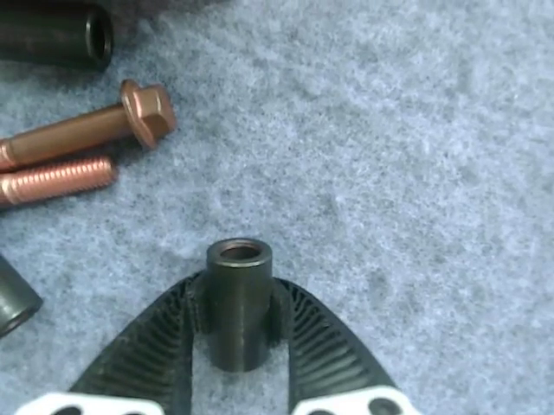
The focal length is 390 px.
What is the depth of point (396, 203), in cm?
13.4
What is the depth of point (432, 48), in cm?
13.5
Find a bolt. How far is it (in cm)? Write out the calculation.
Pixel: (144, 116)
Edge pixels: (26, 131), (171, 109)
Size in pixels = √((171 − 26)² + (131 − 109)²) = 147 px
Real size ≈ 4.4 cm
Distance = focal length × real size / size in pixels = 390 × 4.4 / 147 = 11.7 cm
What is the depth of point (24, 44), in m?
0.114
